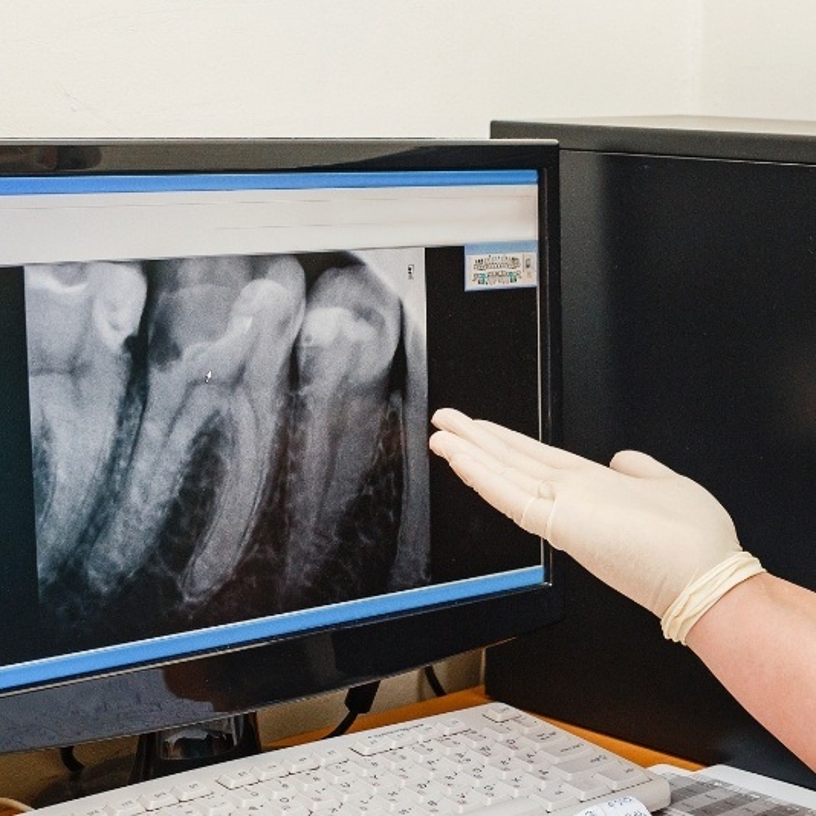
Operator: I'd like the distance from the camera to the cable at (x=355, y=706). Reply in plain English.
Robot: Close to 143.3 centimeters.
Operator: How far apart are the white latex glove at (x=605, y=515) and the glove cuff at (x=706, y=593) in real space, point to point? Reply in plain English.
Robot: Close to 6.9 centimeters.
